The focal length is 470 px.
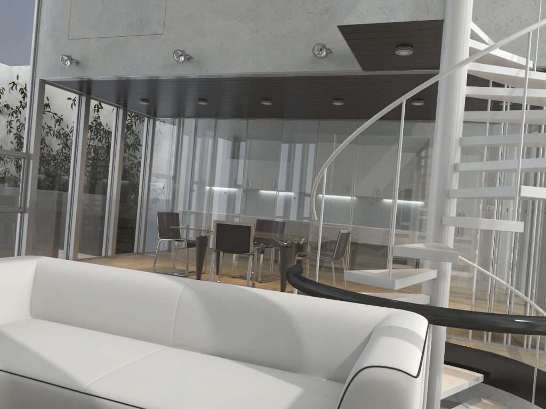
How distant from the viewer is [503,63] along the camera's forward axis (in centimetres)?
401

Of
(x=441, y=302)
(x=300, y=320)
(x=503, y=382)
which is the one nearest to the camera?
(x=300, y=320)

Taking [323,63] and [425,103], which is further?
[425,103]

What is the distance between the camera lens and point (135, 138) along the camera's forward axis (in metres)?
8.93

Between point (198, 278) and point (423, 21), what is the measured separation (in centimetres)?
467

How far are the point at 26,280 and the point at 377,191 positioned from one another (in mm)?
5810

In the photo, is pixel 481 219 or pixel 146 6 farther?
pixel 146 6

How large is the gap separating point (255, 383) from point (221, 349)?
416 millimetres

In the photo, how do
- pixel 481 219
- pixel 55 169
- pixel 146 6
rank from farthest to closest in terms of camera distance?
pixel 55 169, pixel 146 6, pixel 481 219

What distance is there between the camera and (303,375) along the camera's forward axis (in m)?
2.26

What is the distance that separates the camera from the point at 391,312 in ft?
7.51

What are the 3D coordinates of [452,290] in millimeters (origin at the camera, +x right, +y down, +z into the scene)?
(2763, 1322, 7259)

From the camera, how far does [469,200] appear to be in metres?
7.20

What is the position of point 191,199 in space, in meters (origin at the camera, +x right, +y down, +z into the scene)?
(-1.54, -0.09, 8.89)

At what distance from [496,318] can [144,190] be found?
7744mm

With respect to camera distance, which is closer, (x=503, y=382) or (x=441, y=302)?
(x=441, y=302)

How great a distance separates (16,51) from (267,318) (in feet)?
19.4

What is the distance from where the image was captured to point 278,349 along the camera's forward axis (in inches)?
92.3

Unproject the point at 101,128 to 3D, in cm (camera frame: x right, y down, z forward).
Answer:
(-293, -129, 805)

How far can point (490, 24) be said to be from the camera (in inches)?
183

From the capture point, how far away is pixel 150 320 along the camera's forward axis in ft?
8.56

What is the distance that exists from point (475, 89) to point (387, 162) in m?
4.08

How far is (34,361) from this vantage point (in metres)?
2.15
